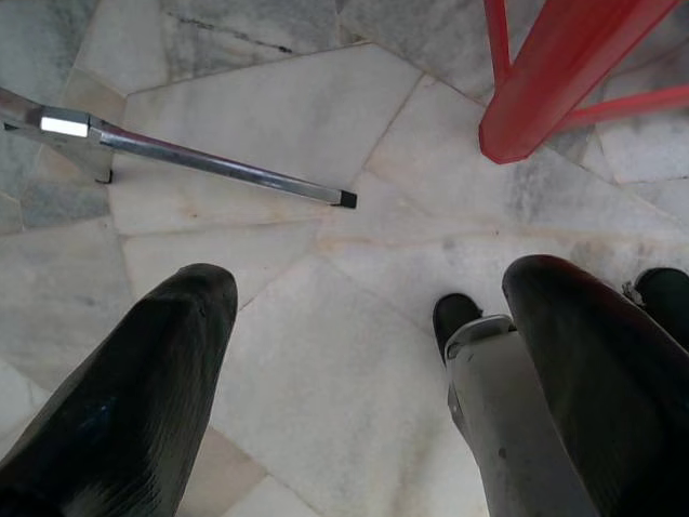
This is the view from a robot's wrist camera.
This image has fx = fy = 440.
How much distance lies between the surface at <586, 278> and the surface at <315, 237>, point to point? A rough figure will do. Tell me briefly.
Close to 23 inches.
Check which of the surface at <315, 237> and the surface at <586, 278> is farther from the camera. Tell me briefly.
The surface at <315, 237>, it's more distant.
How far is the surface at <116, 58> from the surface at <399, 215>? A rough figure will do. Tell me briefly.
~21 inches
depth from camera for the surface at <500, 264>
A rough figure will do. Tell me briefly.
Approximately 24 inches.
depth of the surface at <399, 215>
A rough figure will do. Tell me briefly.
Its depth is about 25 inches.
